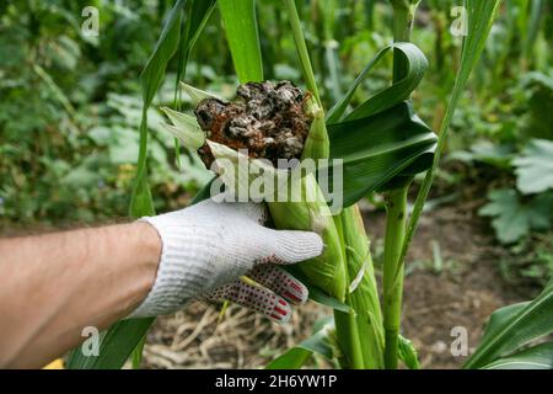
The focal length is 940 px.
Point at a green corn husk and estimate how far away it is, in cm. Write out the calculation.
Pixel: (282, 211)
Edges: (183, 85), (345, 289)
Apparent span = √((345 − 183)² + (289 − 85)²) = 260 px
Physical span ≈ 24.4 cm
Depth = focal length × physical span / apparent span = 940 × 24.4 / 260 = 88.2 cm
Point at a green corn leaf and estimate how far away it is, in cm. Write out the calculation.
Pixel: (380, 149)
Edges: (329, 172), (429, 128)
Apparent span = √((429 − 329)² + (172 − 128)²) = 109 px
Physical span ≈ 11.0 cm
Depth = focal length × physical span / apparent span = 940 × 11.0 / 109 = 94.9 cm
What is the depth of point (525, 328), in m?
0.973
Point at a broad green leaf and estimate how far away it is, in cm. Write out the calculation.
Pixel: (388, 92)
Edges: (328, 122), (423, 54)
Apparent span = √((423 − 328)² + (122 − 54)²) = 117 px
Physical span ≈ 11.3 cm
Depth = focal length × physical span / apparent span = 940 × 11.3 / 117 = 90.8 cm
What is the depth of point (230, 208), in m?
0.889
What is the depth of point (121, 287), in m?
0.783
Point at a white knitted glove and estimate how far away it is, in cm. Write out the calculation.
Pixel: (227, 259)
Edges: (161, 259), (318, 254)
Apparent span = √((318 − 161)² + (259 − 254)²) = 157 px
Physical span ≈ 14.6 cm
Depth = focal length × physical span / apparent span = 940 × 14.6 / 157 = 87.4 cm
